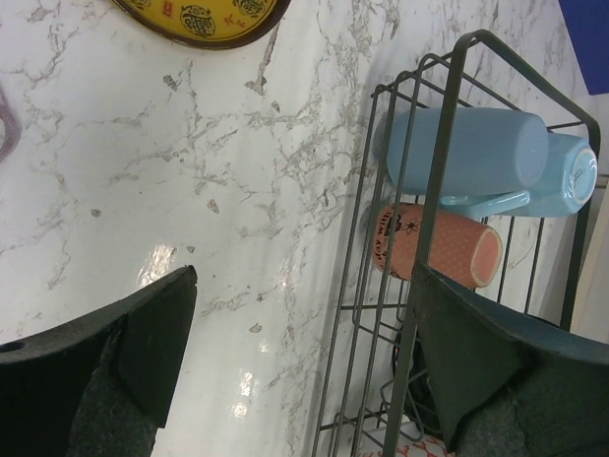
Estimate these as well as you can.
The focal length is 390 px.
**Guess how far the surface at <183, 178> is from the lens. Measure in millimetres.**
Approximately 258 millimetres

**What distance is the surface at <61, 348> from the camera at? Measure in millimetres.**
Approximately 75 millimetres

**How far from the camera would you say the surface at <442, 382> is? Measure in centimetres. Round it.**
Approximately 12 centimetres

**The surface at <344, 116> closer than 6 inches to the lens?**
No

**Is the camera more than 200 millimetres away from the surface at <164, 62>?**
Yes

